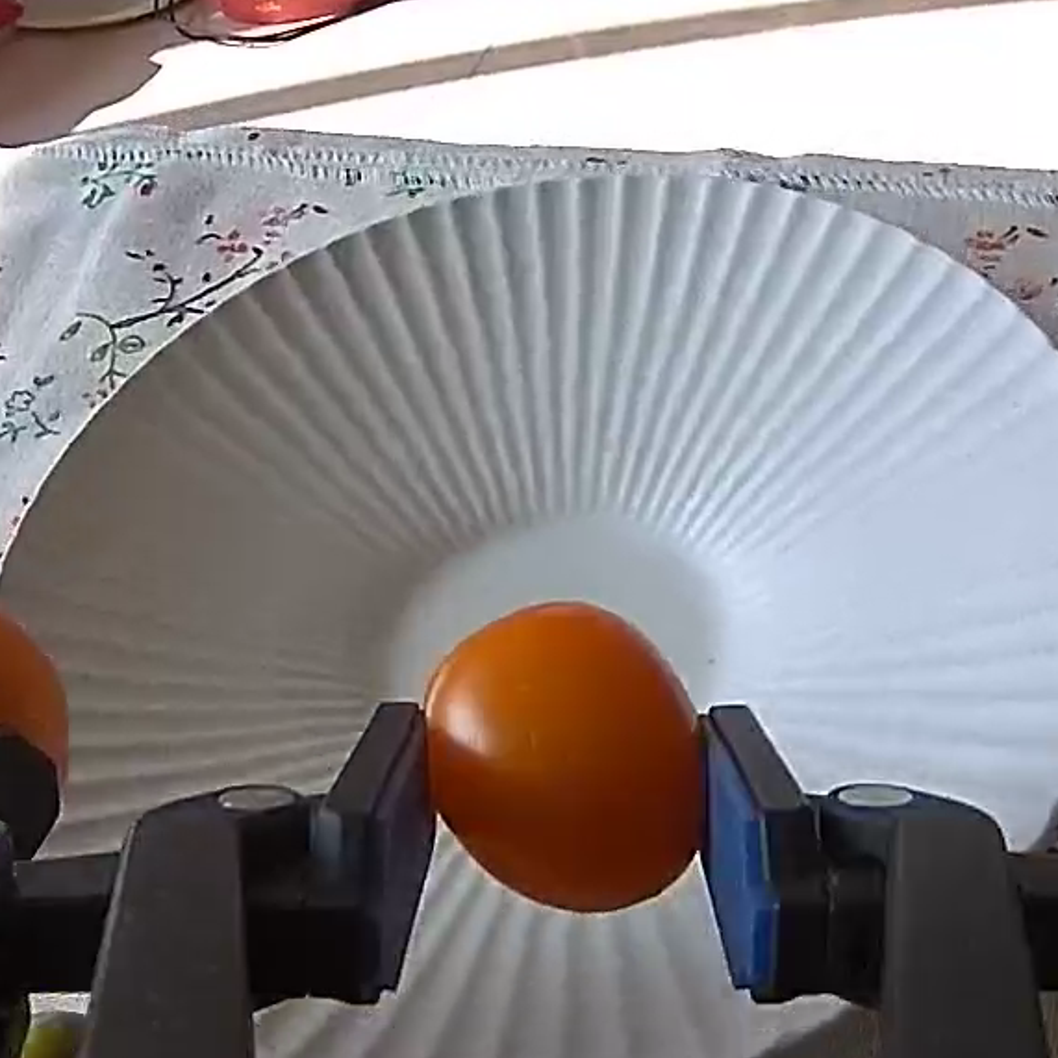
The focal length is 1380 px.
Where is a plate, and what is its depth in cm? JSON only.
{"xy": [742, 419], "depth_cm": 28.2}
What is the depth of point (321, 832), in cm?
10.4
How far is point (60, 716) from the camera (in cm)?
17.8
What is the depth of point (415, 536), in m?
0.29
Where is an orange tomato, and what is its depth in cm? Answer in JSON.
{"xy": [567, 769], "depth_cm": 12.7}
